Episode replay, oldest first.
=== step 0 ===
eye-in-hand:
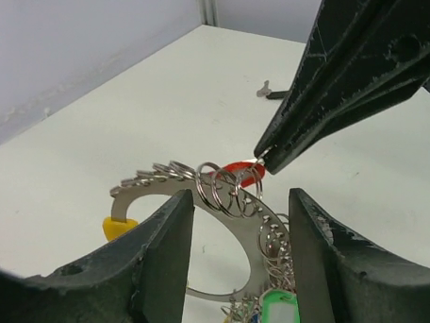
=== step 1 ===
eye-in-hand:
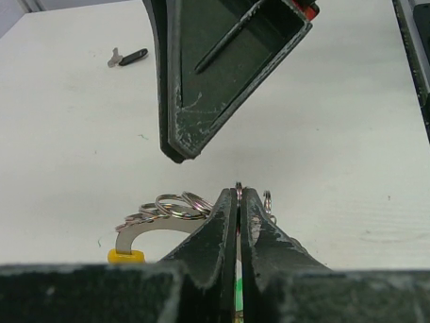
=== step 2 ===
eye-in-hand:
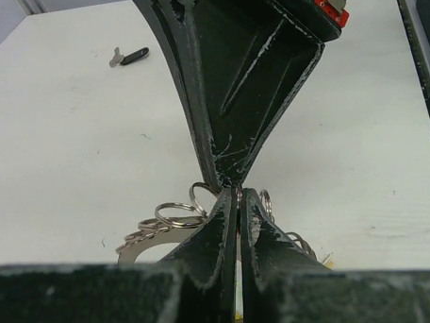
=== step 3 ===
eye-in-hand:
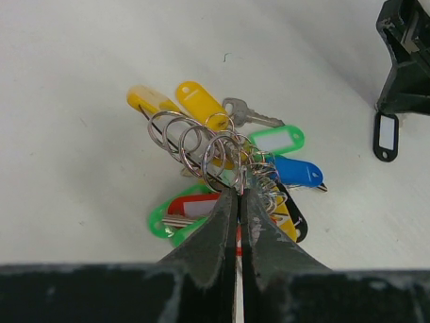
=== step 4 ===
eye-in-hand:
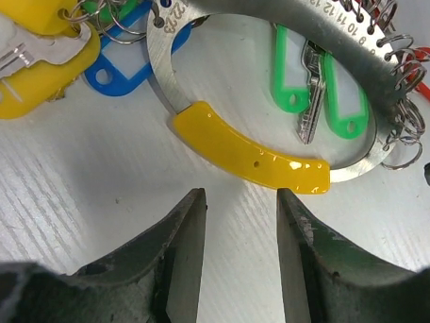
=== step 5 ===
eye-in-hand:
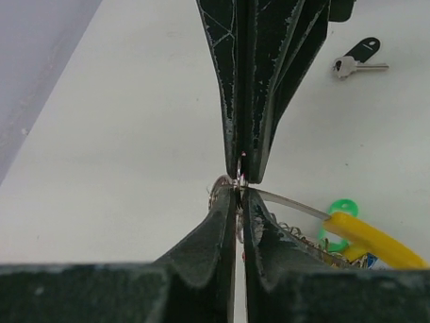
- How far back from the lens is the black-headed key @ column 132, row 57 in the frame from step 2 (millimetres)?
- Approximately 550 millimetres
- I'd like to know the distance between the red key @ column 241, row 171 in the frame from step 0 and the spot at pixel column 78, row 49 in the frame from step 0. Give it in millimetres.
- Approximately 604 millimetres
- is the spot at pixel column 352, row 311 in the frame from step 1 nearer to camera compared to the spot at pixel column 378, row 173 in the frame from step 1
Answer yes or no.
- Yes
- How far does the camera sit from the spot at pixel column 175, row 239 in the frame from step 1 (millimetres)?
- Approximately 338 millimetres
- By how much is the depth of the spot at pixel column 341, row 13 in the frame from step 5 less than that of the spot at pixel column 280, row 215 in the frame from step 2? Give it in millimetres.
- 167 millimetres
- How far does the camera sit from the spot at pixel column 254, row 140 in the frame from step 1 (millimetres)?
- Approximately 393 millimetres
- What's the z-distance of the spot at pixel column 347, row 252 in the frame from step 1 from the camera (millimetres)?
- Approximately 290 millimetres
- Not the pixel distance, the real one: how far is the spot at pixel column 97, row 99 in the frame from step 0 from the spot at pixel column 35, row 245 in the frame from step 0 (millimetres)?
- Approximately 304 millimetres
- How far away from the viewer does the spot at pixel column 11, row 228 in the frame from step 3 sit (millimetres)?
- Approximately 236 millimetres
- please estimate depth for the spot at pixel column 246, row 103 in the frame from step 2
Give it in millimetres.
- Approximately 161 millimetres
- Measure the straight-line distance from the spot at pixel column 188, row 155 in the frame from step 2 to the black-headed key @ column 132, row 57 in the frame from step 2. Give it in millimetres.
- Approximately 232 millimetres
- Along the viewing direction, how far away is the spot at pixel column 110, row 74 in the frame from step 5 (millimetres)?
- Approximately 573 millimetres
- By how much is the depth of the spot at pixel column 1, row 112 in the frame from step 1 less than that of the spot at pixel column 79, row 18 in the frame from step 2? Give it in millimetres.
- 158 millimetres
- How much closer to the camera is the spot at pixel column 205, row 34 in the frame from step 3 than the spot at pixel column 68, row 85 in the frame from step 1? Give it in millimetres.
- 248 millimetres
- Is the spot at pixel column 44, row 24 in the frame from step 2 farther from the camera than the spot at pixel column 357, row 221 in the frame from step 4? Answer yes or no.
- Yes
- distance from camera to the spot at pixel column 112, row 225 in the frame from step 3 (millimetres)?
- Approximately 245 millimetres
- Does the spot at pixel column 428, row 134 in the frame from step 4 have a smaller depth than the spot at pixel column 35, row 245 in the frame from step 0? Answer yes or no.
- Yes
